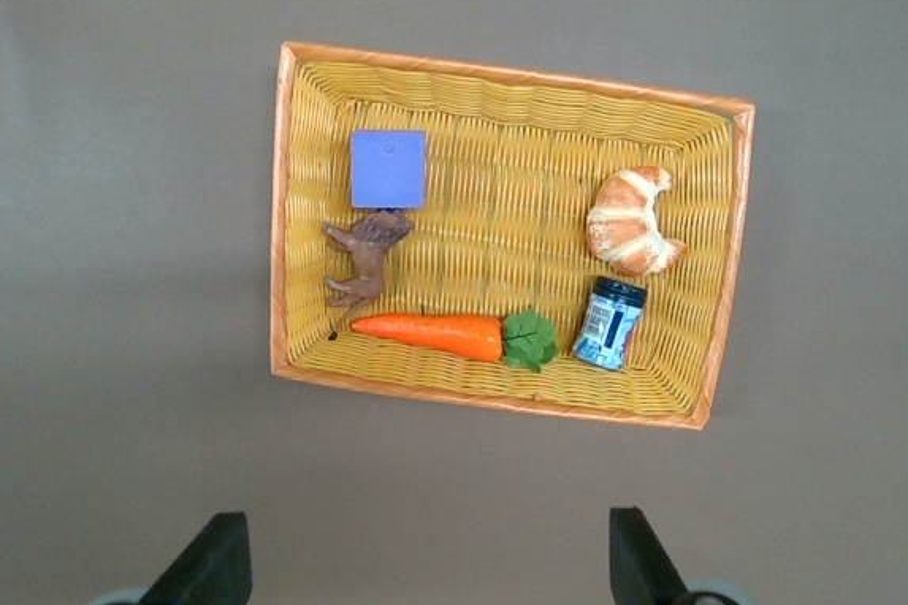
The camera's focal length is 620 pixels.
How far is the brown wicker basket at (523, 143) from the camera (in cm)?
52.6
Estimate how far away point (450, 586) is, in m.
0.635
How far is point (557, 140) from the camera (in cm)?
56.3
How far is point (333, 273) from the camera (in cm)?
57.6
